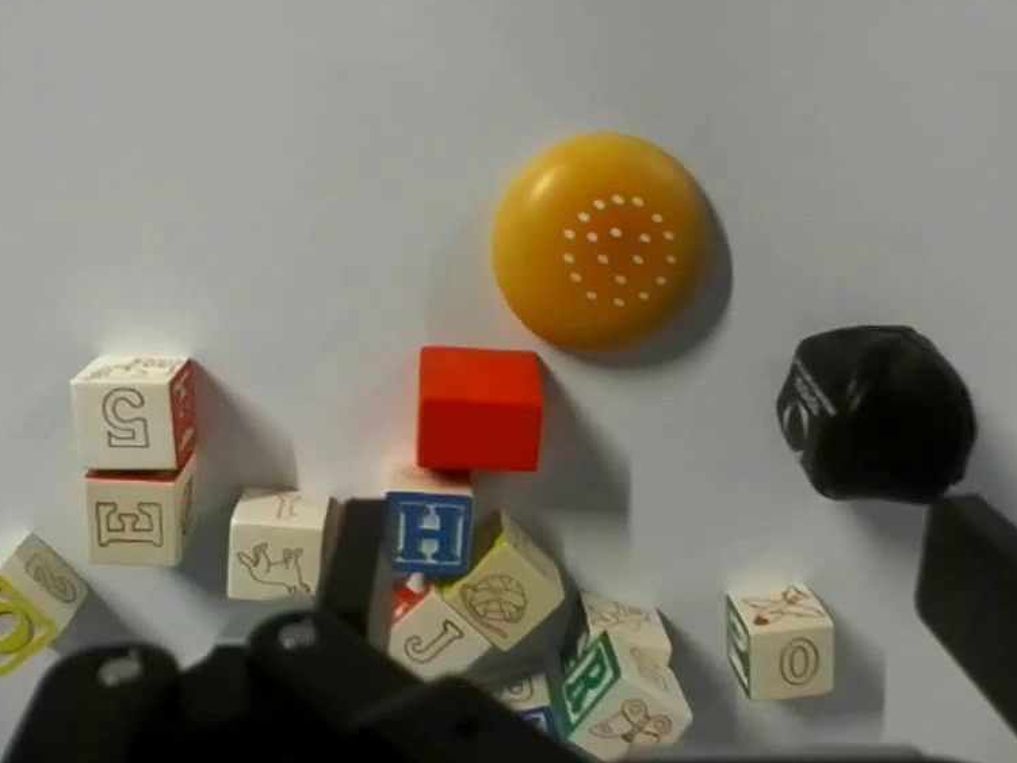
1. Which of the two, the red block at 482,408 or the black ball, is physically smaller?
red block
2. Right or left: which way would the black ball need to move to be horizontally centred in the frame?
left
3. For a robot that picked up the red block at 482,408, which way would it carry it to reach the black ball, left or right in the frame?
right
